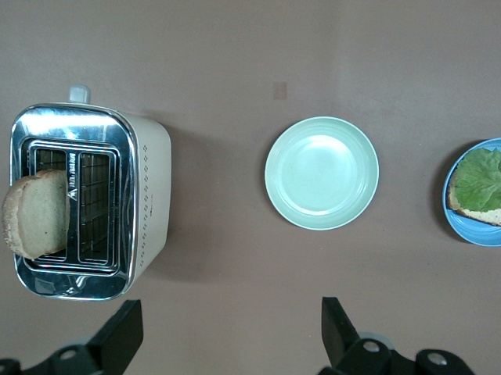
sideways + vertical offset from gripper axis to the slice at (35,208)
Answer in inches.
To center the slice at (35,208) on the tool axis, the gripper moves 9.5 inches to the left and 1.0 inches up.
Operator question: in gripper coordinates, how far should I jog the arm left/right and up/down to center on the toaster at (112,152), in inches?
Shift 6.2 inches to the left and 3.6 inches up.
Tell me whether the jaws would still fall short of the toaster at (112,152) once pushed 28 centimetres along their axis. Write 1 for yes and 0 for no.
0
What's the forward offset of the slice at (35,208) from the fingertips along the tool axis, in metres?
0.185 metres forward.
